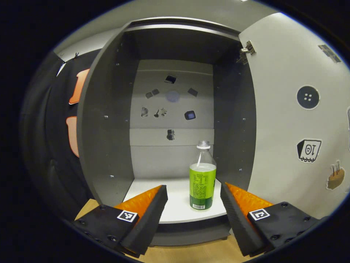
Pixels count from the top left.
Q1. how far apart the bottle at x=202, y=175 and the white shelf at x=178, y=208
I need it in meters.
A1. Around 0.140 meters.

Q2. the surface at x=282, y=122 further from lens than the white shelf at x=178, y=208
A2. No

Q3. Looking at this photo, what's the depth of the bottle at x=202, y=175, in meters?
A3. 0.219 meters or so.

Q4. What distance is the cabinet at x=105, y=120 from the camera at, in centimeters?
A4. 24.4 centimeters.

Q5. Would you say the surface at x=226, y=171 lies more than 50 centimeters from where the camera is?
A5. No

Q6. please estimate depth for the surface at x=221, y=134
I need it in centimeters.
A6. 40.6 centimeters or so.

